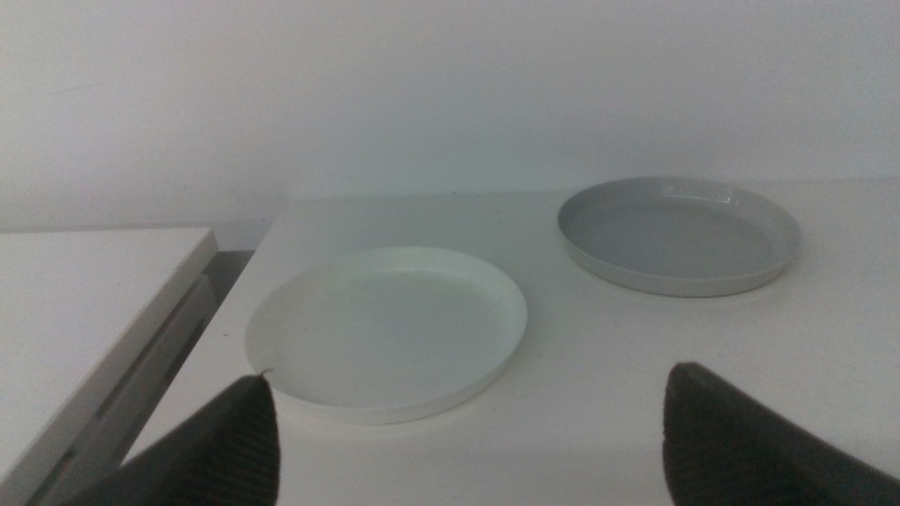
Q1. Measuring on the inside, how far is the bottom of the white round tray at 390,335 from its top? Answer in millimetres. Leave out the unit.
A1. 16

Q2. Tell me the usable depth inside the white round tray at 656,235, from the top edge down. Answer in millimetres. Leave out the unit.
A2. 16

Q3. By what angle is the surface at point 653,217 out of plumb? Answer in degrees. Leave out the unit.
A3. 89

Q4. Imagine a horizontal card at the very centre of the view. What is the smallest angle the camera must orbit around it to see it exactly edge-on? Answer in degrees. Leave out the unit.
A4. 29

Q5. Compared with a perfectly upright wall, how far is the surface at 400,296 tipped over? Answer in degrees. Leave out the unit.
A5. 89

